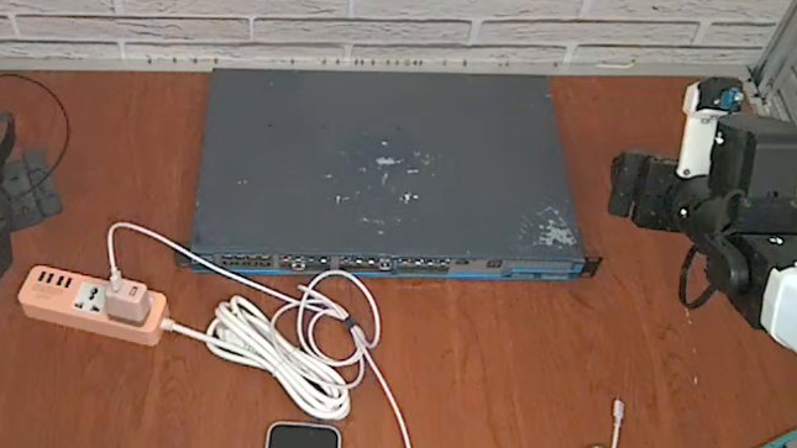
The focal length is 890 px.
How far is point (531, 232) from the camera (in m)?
1.016
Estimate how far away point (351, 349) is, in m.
0.961
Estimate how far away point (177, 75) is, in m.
1.233
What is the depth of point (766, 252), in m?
0.651
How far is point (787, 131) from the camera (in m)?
0.701
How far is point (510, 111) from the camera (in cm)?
113.2
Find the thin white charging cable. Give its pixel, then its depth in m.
(361, 358), 0.951 m
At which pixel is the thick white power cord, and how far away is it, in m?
(239, 328), 0.933 m
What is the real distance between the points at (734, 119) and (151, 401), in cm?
62.0
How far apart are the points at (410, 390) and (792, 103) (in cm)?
71.2
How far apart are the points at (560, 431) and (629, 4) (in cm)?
58.4
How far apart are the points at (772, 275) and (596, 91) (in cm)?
61.5
